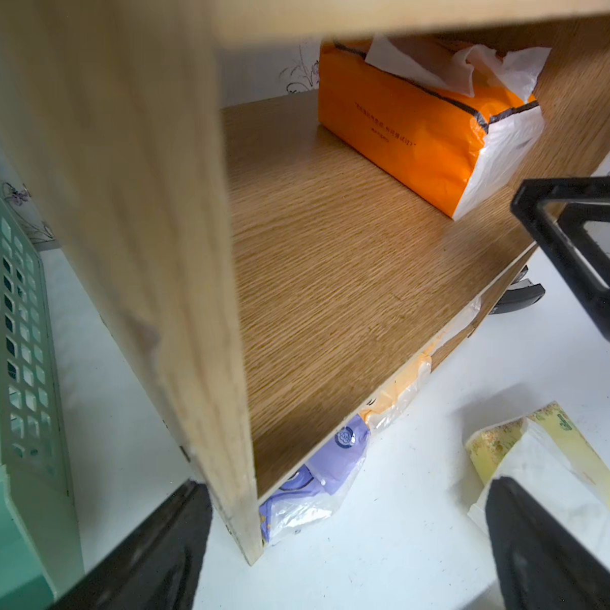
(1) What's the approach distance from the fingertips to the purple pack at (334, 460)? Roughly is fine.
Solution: 10 cm
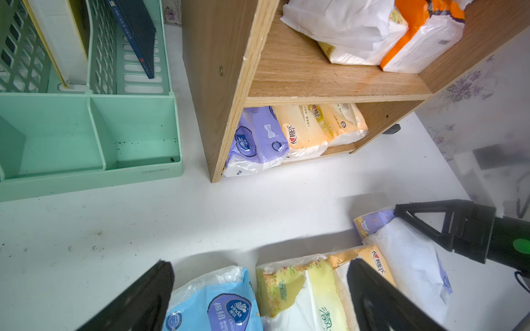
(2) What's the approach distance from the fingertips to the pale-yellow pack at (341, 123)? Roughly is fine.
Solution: 27 cm
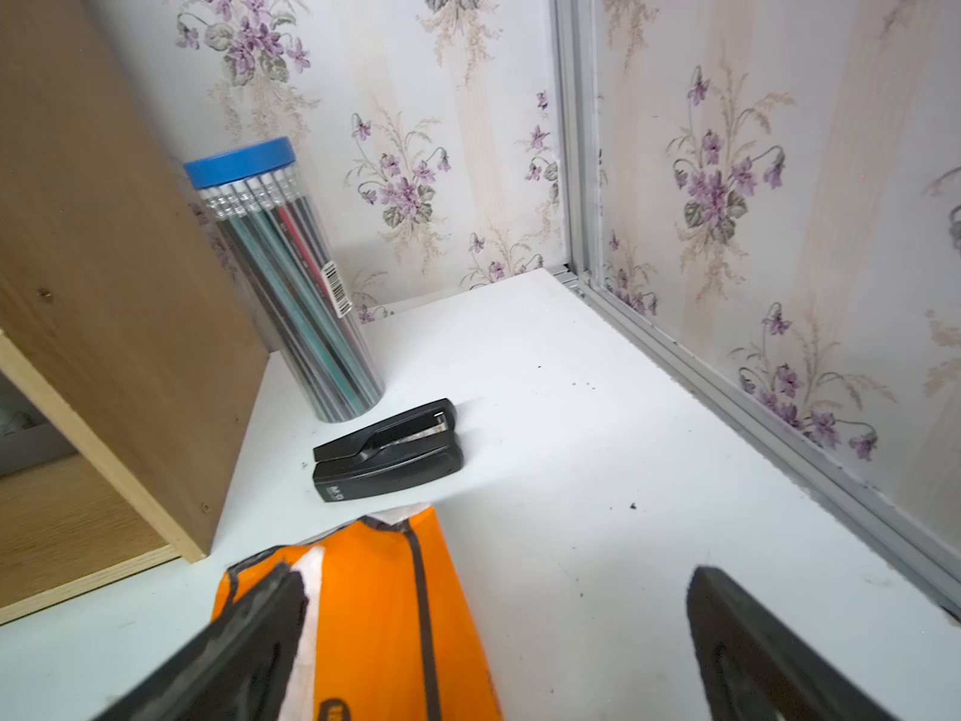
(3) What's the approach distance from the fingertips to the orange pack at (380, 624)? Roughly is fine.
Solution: 3 cm
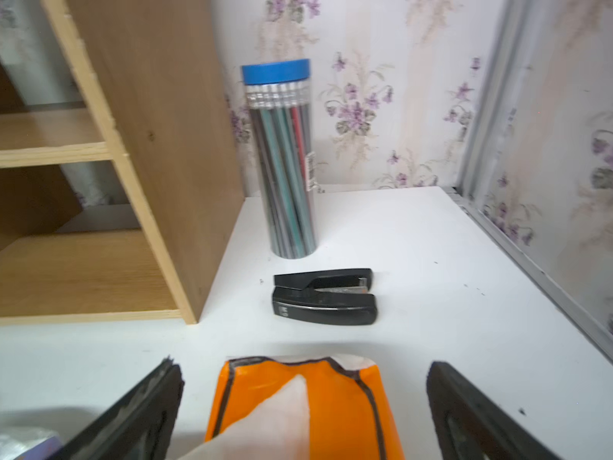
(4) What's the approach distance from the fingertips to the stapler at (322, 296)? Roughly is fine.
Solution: 13 cm
